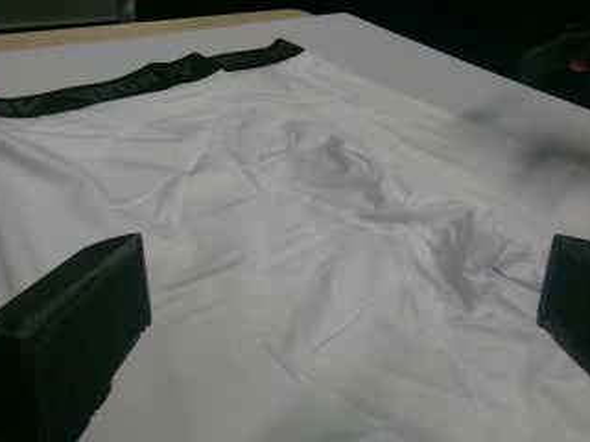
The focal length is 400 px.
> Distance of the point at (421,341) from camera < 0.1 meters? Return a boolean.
false
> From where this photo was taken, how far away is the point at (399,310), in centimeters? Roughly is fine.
roughly 20 centimeters
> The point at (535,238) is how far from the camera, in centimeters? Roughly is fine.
roughly 27 centimeters
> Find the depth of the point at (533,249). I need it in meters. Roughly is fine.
roughly 0.26 meters
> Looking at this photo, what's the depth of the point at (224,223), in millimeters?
roughly 226 millimeters
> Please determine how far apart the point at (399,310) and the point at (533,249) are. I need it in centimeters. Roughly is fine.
roughly 12 centimeters
